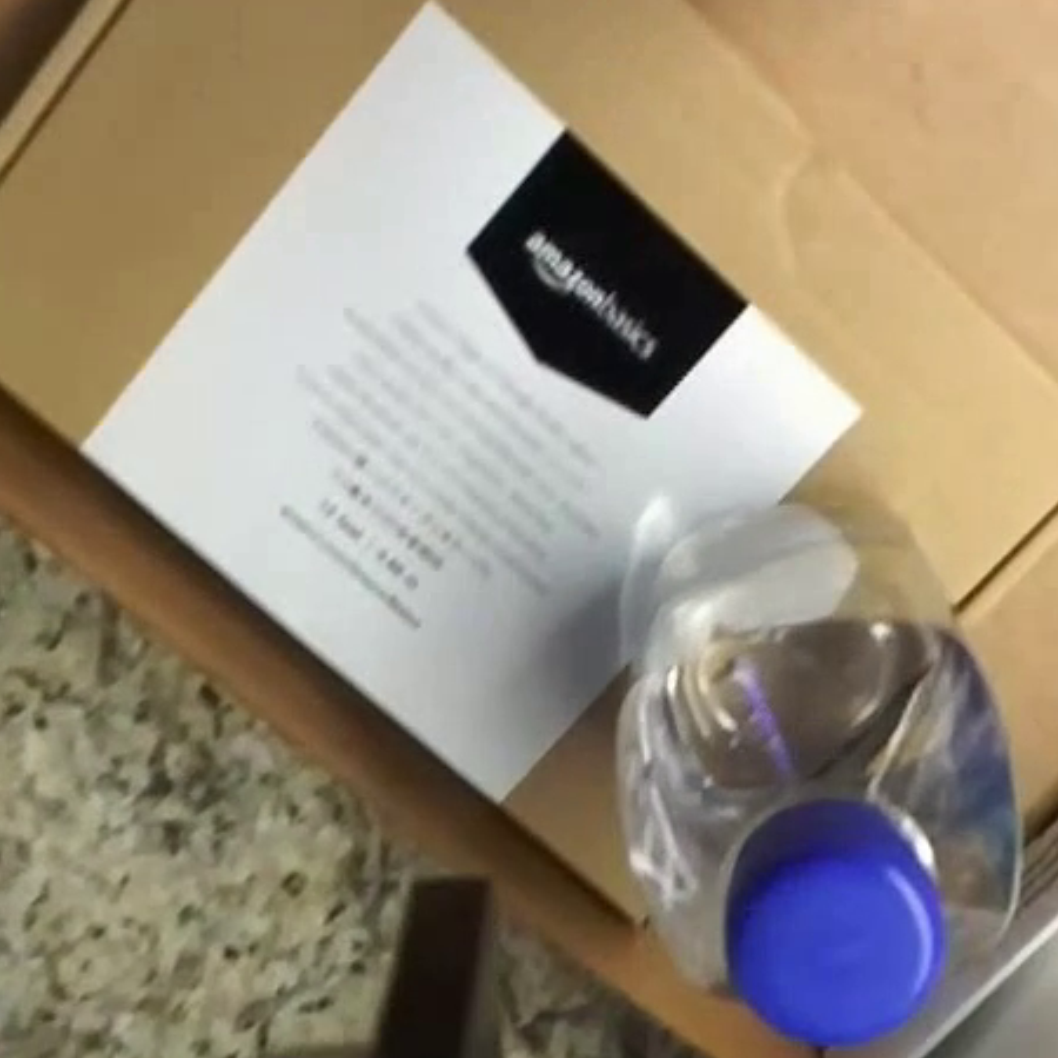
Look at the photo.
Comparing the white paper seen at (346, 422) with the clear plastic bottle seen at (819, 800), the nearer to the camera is the clear plastic bottle.
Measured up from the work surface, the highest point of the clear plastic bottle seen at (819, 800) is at 21.2 centimetres.
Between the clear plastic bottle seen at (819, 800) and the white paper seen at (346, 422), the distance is 19.2 centimetres.
